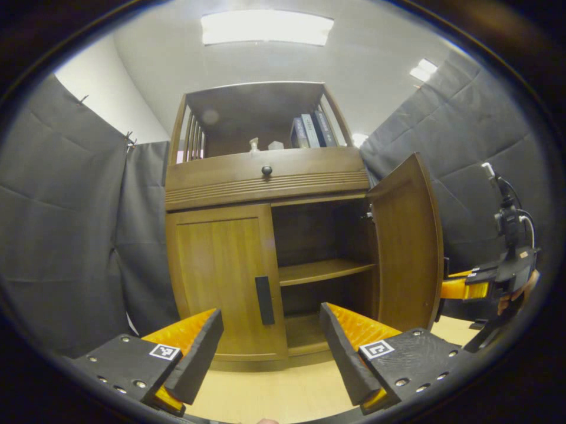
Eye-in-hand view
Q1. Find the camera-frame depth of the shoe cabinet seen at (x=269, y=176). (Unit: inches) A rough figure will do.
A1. Approx. 8 inches

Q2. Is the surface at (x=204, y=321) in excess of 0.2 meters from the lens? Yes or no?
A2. No

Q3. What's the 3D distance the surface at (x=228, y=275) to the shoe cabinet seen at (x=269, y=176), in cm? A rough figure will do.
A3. Approx. 14 centimeters

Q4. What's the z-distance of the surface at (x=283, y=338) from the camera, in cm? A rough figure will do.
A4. Approx. 19 centimeters

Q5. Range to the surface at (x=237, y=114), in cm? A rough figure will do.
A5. Approx. 35 centimeters

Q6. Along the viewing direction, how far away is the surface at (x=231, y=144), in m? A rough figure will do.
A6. Approx. 0.41 meters

